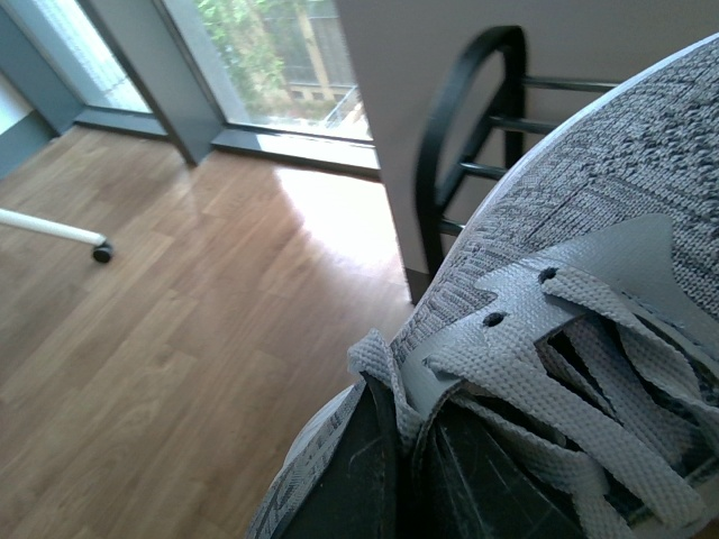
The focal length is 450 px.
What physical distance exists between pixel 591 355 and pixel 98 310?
4.488ft

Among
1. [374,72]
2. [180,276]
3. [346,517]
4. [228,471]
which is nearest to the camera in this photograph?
[346,517]

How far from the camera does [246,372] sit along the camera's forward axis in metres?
0.983

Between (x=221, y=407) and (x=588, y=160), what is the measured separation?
37.44 inches

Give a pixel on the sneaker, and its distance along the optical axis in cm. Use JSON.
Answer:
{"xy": [584, 258], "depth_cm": 9.5}

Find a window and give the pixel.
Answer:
(282, 57)

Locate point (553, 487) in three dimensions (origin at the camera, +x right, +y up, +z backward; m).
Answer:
(0.034, -0.037, -0.078)

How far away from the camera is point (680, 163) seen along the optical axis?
0.324ft

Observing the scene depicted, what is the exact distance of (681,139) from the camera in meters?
0.102

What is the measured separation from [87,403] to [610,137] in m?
1.197

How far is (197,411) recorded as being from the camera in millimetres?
948

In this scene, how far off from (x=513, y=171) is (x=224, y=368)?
97.1cm

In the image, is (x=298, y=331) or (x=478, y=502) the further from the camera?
(x=298, y=331)

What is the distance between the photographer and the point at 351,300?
1.039 m

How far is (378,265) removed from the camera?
1.086m

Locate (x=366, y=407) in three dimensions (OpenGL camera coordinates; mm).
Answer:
(1, -23, -78)

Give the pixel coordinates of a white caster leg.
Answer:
(67,236)

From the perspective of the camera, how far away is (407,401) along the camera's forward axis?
0.080 metres

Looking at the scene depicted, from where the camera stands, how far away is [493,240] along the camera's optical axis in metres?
0.111

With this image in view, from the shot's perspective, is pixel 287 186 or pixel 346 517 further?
pixel 287 186
